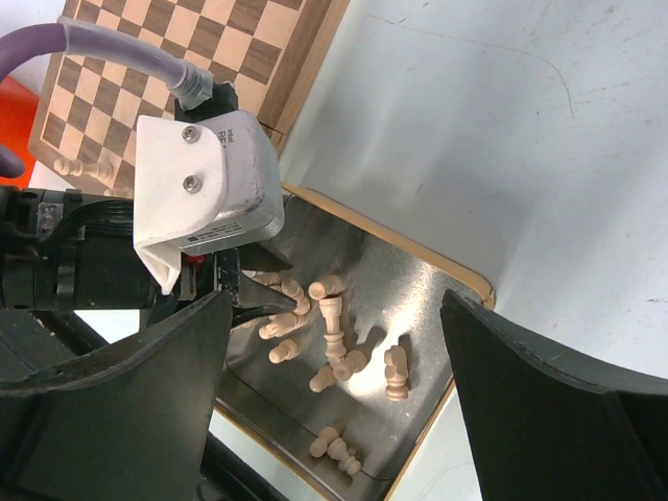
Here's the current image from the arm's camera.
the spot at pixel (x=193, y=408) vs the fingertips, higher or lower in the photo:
lower
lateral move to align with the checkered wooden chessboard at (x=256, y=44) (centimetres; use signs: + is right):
-6.4
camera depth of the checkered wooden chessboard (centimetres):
32.1
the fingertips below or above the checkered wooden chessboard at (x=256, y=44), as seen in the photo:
below
